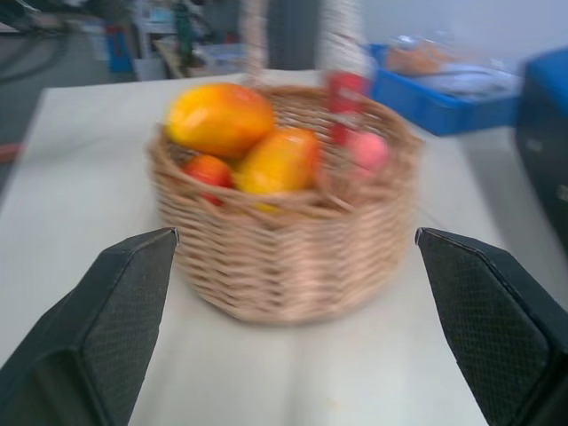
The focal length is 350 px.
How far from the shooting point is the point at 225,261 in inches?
8.33

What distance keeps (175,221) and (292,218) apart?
8.1 cm

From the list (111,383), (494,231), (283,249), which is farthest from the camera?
(494,231)

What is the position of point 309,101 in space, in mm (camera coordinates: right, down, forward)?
(28, -103, 324)

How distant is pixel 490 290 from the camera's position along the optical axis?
69mm

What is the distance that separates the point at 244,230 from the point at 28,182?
314 millimetres

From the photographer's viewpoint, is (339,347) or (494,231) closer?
(339,347)

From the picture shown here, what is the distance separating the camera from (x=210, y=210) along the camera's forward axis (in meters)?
0.191

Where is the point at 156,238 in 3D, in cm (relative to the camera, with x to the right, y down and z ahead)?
(-3.1, 0.6, 8.8)

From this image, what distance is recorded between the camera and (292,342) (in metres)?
0.232

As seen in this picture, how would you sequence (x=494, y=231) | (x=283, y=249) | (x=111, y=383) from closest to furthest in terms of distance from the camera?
(x=111, y=383) < (x=283, y=249) < (x=494, y=231)

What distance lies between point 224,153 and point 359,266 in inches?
4.96

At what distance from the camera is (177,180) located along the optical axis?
206 mm

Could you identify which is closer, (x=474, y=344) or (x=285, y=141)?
(x=474, y=344)

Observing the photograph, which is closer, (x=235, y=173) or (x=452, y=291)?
(x=452, y=291)

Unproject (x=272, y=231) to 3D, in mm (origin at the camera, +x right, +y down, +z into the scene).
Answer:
(-3, 10, 188)

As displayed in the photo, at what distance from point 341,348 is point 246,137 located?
0.161 m

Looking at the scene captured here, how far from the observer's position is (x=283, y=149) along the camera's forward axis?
9.55 inches

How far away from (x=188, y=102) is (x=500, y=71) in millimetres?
482

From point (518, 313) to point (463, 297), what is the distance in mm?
16

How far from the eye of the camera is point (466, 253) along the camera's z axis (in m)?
0.078

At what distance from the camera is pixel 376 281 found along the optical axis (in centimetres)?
22.7

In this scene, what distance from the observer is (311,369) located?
217 mm
